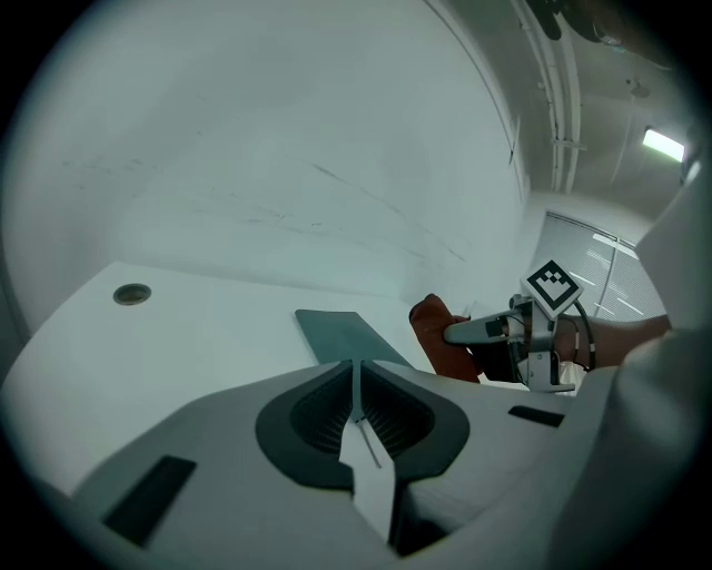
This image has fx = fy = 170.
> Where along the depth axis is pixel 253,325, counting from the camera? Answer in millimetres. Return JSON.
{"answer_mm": 252}
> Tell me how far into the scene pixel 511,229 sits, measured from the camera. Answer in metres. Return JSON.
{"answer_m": 1.504}
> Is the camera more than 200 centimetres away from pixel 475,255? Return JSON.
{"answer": false}
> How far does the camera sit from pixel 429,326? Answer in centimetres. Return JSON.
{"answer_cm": 24.3}
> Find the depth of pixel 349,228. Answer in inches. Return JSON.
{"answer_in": 19.2}
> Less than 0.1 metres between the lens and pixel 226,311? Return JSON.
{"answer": false}
